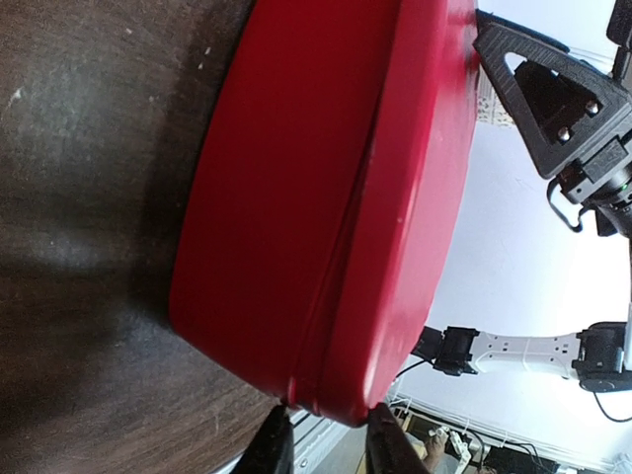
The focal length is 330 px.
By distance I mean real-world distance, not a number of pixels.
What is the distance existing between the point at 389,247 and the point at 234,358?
0.054 m

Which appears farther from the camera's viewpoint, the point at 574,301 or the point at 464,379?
the point at 464,379

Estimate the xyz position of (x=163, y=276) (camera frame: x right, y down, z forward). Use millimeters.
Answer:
(-53, 10, 100)

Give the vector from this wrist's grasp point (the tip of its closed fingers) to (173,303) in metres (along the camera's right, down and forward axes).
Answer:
(-0.050, -0.035, 0.005)

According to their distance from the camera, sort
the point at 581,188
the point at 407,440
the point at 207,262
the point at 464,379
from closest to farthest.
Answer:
the point at 407,440, the point at 207,262, the point at 581,188, the point at 464,379

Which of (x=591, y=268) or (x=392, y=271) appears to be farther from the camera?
(x=591, y=268)

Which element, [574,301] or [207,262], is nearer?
[207,262]

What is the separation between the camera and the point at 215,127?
3.69 inches

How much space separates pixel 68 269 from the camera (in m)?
0.069

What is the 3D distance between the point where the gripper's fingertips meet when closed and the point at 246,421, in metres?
0.103

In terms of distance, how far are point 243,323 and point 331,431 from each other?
1.016 feet

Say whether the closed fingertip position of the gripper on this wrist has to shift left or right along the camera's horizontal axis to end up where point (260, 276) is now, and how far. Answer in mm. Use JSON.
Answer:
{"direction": "left", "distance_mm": 18}

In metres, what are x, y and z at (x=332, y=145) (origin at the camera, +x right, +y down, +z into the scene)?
(0.002, -0.025, 0.079)

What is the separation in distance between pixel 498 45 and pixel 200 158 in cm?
13.8

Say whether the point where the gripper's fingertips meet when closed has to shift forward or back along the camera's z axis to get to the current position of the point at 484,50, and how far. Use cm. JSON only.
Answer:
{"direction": "forward", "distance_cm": 3.2}

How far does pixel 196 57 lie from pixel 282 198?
54 mm

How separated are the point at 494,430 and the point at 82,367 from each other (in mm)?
931

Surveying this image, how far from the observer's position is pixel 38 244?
6.0 cm

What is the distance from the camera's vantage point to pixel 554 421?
641 millimetres

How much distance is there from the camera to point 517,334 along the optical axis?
0.705m

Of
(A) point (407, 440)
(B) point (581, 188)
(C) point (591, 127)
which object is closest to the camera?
(A) point (407, 440)

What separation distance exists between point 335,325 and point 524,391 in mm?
868

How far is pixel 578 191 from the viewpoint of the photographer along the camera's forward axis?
145mm

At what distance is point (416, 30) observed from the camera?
0.070 m

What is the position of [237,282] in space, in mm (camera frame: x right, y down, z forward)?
(-24, 10, 88)

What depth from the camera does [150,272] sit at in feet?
0.312

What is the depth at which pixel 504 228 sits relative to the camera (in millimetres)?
728
